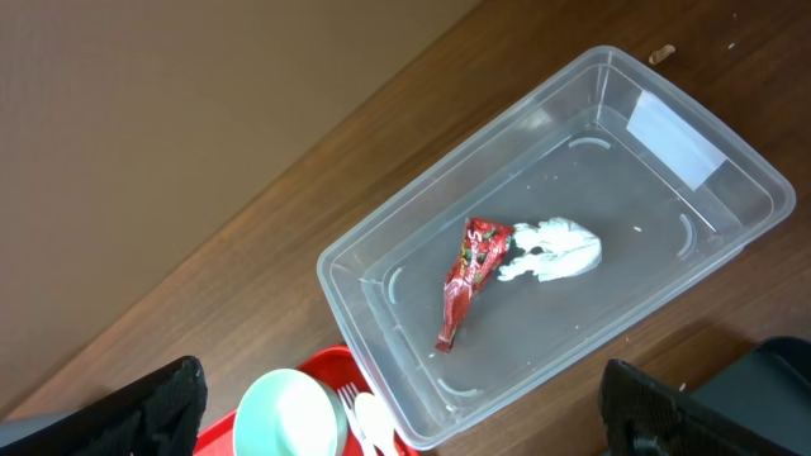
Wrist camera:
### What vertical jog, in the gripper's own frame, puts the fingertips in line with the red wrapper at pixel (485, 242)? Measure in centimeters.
In gripper coordinates, the vertical correction needed to align with the red wrapper at pixel (485, 242) is 10.9 centimeters down.

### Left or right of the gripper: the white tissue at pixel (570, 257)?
That's right.

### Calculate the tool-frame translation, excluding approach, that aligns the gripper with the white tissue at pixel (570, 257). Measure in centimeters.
You'd move 14.7 centimeters to the right and 10.4 centimeters down.

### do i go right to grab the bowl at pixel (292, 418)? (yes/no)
No.

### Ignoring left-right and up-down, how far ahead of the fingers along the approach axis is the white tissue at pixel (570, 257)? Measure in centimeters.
Close to 24.7 centimeters.

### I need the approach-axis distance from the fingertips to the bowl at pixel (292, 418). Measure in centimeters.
23.7 centimeters in the pointing direction.

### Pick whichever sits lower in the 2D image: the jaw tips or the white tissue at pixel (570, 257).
The jaw tips are lower in the 2D image.

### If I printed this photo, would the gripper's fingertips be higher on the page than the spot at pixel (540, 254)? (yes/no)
No.

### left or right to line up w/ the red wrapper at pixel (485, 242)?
Right for the red wrapper at pixel (485, 242).

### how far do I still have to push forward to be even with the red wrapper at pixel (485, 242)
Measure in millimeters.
Roughly 287 millimeters.

